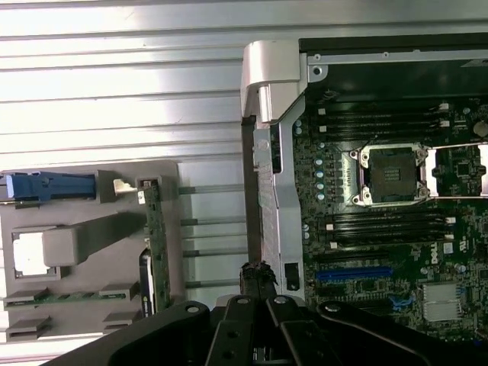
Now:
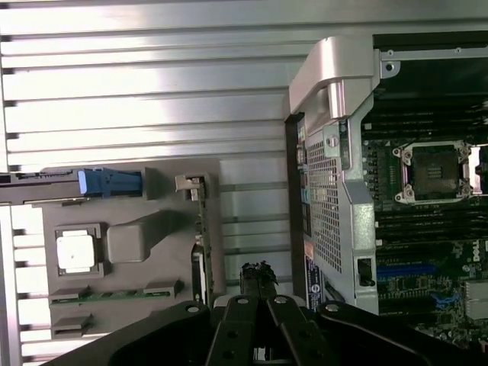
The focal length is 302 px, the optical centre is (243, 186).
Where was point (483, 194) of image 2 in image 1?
[439, 196]
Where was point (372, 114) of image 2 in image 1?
[329, 117]
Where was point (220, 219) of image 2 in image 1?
[178, 222]
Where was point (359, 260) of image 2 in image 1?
[286, 264]
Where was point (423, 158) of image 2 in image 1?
[380, 161]
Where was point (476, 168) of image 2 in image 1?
[432, 170]
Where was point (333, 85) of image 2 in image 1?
[262, 88]
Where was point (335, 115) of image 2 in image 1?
[264, 119]
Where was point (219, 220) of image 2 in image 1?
[177, 223]
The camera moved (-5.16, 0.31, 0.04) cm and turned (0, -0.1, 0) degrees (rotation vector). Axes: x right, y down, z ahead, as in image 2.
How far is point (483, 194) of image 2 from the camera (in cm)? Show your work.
In image 1: (439, 196)
Lens distortion: small
Corrected for the turn = (439, 196) rotated by (0, 0.1, 0) degrees = (440, 196)
Parallax in x = 440 − 483 = -43 px
Pixels from centre = 440 − 243 = 197 px
Depth = (focal length × move right − pixels from centre × move ahead) ÷ parallax = (302 × (-5.16) − 197 × 0.04) ÷ (-43) = (-1558.32 − 7.88) ÷ (-43) = -1566.2 ÷ (-43) = 36.4 cm
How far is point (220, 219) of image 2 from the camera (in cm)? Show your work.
In image 1: (178, 222)
Lens distortion: small
Corrected for the turn = (178, 222) rotated by (0, 0.1, 0) degrees = (179, 222)
Parallax in x = 179 − 220 = -41 px
Pixels from centre = 179 − 243 = -64 px
Depth = (focal length × move right − pixels from centre × move ahead) ÷ parallax = (302 × (-5.16) − (-64) × 0.04) ÷ (-41) = (-1558.32 − (-2.56)) ÷ (-41) = -1555.76 ÷ (-41) = 37.9 cm
